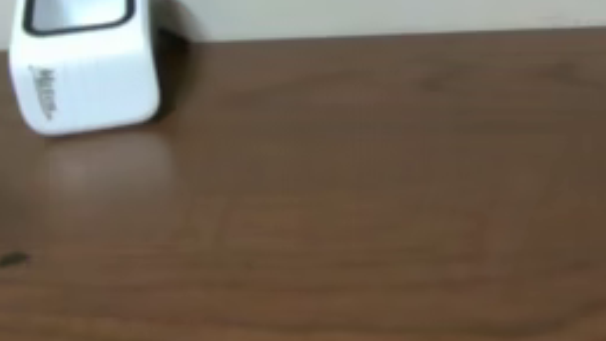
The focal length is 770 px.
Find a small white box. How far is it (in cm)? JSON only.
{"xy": [81, 36], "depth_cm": 47.0}
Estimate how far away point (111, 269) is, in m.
0.38
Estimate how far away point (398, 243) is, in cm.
38.4
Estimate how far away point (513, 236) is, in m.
0.39
